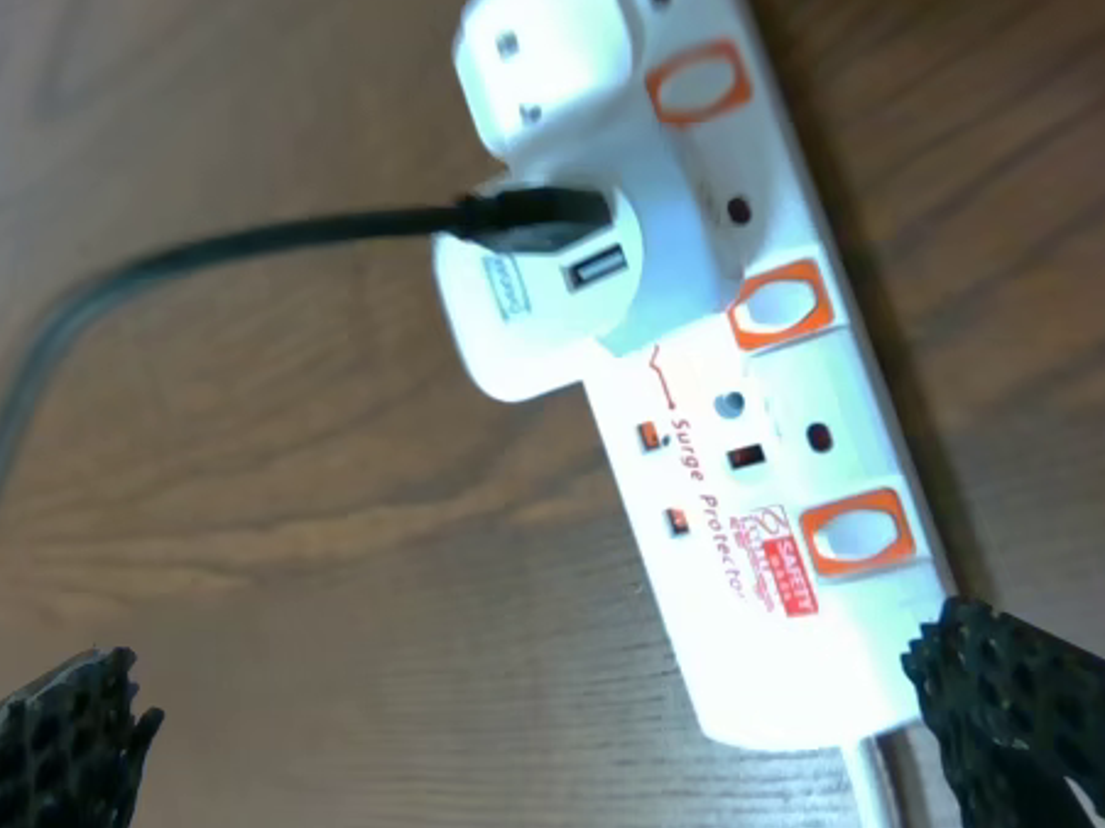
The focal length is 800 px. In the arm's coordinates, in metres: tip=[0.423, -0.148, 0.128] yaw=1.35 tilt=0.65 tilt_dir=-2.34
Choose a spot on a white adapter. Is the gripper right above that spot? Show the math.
White adapter: pixel (687, 312)
Where the gripper would land: (757, 510)
Gap right in the picture ≈ -0.007 m
Gap up in the picture ≈ 0.047 m
Picture right, in the arm's axes = (cos(yaw), sin(yaw)) = (cos(1.35), sin(1.35)) = (0.219, 0.976)
Picture up, in the arm's axes = (-sin(yaw), cos(yaw)) = (-0.976, 0.219)
Move = gap right · picture right + gap up · picture up = -0.007 · (0.219, 0.976) + 0.047 · (-0.976, 0.219) = (-0.047, 0.003) m
Target = tip + move = (0.423, -0.148) + (-0.047, 0.003) = (0.376, -0.145) m
Distance to move = √((-0.047)² + 0.003²) = 0.047 m
Lined up (within 0.02 m)? 0.047 ≥ 0.02, so no
